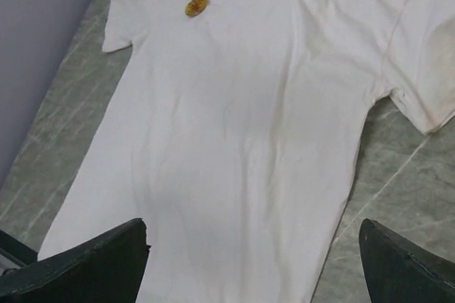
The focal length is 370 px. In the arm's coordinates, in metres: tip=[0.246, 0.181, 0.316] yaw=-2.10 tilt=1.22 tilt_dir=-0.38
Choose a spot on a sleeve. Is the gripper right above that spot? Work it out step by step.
Sleeve: pixel (454, 38)
Where the gripper would land: (368, 277)
Gap right in the picture ≈ 0.124 m
Gap up in the picture ≈ 0.265 m
Picture right, in the arm's axes = (cos(yaw), sin(yaw)) = (cos(-2.10), sin(-2.10)) = (-0.505, -0.863)
Picture up, in the arm's axes = (-sin(yaw), cos(yaw)) = (0.863, -0.505)
Move = gap right × picture right + gap up × picture up = 0.124 × (-0.505, -0.863) + 0.265 × (0.863, -0.505) = (0.166, -0.241) m
New position = tip + move = (0.246, 0.181) + (0.166, -0.241) = (0.412, -0.060) m
Distance to move = √(0.166² + (-0.241)²) = 0.293 m
Lined up (within 0.02 m)? 0.293 ≥ 0.02, so no
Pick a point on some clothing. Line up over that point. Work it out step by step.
Clothing: pixel (225, 143)
Where the gripper would land: (368, 277)
Gap right in the picture ≈ -0.183 m
Gap up in the picture ≈ 0.192 m
Picture right, in the arm's axes = (cos(yaw), sin(yaw)) = (cos(-2.10), sin(-2.10)) = (-0.505, -0.863)
Picture up, in the arm's axes = (-sin(yaw), cos(yaw)) = (0.863, -0.505)
Move = gap right × picture right + gap up × picture up = -0.183 × (-0.505, -0.863) + 0.192 × (0.863, -0.505) = (0.258, 0.061) m
New position = tip + move = (0.246, 0.181) + (0.258, 0.061) = (0.504, 0.242) m
Distance to move = √(0.258² + 0.061²) = 0.265 m
Already lined up (within 0.02 m)? 0.265 ≥ 0.02, so no
